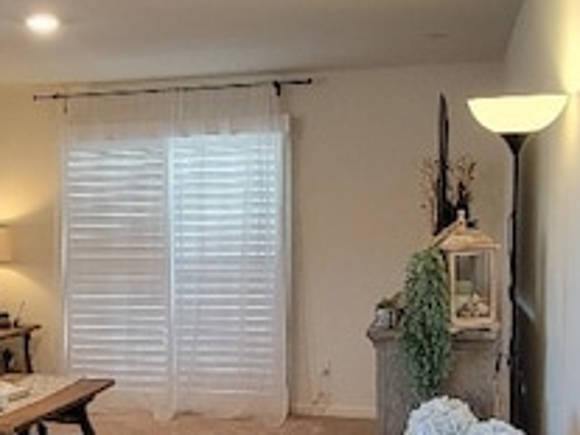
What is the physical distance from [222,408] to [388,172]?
1.99m

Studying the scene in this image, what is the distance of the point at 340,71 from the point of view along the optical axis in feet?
20.3

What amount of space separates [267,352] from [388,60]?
6.89 feet

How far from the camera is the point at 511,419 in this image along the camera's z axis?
3669mm

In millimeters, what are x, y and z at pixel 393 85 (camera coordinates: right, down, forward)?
(667, -876, 6158)

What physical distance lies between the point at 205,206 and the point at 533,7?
114 inches

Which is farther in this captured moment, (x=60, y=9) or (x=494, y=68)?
(x=494, y=68)

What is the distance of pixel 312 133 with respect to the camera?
246 inches

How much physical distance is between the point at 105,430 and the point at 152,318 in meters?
0.94

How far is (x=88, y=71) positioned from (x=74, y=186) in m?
0.98

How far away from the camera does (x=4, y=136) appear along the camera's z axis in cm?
661

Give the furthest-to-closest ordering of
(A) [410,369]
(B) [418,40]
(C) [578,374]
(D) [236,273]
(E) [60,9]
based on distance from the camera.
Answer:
(D) [236,273]
(B) [418,40]
(E) [60,9]
(A) [410,369]
(C) [578,374]

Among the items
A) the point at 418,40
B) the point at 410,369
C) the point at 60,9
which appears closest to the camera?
the point at 410,369

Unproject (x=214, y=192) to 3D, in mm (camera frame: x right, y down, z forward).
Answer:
(-551, -173, 6242)

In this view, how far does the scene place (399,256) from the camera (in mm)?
6175

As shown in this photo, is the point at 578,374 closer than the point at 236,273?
Yes

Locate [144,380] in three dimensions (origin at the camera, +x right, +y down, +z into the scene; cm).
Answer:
(-108, 119, 634)

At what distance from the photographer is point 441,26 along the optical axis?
4.90 m

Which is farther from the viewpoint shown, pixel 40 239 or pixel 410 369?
pixel 40 239

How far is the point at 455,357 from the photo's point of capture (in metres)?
3.27

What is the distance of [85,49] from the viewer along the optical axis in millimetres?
5054

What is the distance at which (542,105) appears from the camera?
2.94 meters

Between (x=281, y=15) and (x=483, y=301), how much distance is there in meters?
1.82
